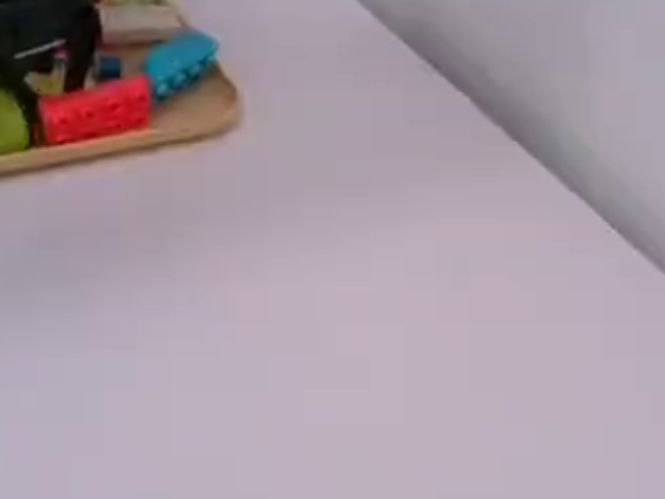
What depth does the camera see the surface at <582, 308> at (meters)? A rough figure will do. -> 0.43 meters
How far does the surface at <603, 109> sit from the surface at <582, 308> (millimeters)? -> 146 millimeters
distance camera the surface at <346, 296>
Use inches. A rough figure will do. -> 17 inches
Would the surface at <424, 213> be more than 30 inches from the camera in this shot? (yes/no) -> no
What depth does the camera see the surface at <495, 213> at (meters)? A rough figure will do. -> 0.49 meters
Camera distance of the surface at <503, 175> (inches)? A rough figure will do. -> 20 inches
